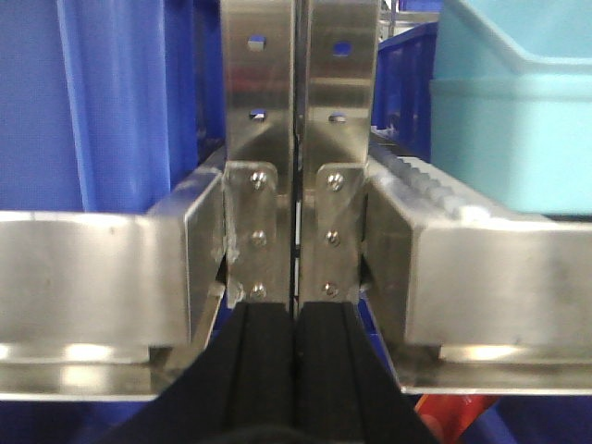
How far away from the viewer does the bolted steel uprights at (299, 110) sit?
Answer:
Its depth is about 319 millimetres.
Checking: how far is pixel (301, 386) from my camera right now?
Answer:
I'd estimate 81 millimetres.
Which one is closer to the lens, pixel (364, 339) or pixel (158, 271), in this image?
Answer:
It looks like pixel (364, 339) is nearer.
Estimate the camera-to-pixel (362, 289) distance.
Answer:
Maybe 370 millimetres.
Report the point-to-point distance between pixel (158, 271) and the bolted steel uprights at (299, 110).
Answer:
The distance is about 157 millimetres.
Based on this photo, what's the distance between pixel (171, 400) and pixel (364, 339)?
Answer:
It comes to 41 millimetres.
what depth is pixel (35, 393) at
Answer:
Its depth is about 242 millimetres.
